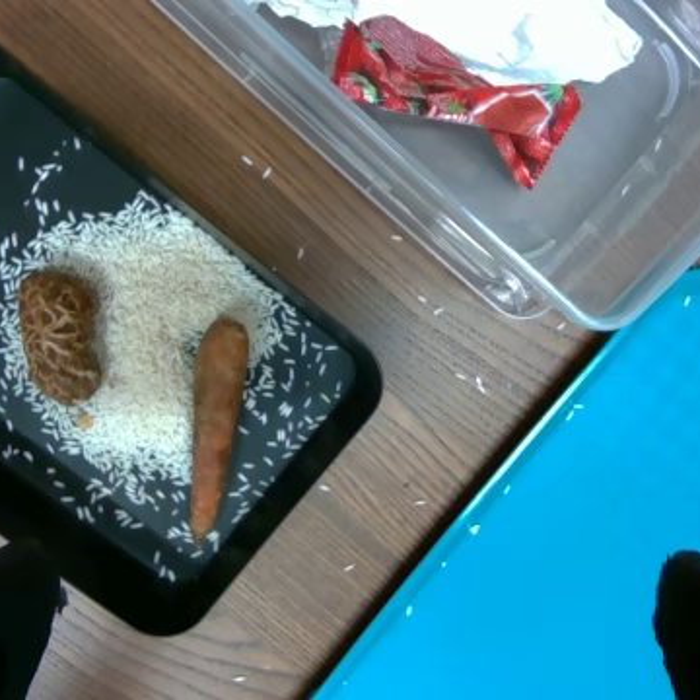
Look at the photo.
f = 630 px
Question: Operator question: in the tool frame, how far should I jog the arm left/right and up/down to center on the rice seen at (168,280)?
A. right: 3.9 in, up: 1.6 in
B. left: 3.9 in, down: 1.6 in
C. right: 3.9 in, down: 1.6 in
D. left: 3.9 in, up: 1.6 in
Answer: B.

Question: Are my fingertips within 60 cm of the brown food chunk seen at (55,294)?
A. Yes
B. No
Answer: A.

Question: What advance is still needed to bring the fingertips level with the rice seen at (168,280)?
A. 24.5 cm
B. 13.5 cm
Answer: A.

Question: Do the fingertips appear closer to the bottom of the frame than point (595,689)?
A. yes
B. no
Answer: B.

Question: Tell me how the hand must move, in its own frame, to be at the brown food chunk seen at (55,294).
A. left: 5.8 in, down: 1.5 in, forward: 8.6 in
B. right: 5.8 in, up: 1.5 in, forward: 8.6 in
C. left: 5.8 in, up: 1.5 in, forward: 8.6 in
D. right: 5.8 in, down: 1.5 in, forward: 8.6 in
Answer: A.

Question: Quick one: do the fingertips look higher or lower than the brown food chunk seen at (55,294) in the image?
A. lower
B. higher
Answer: A.

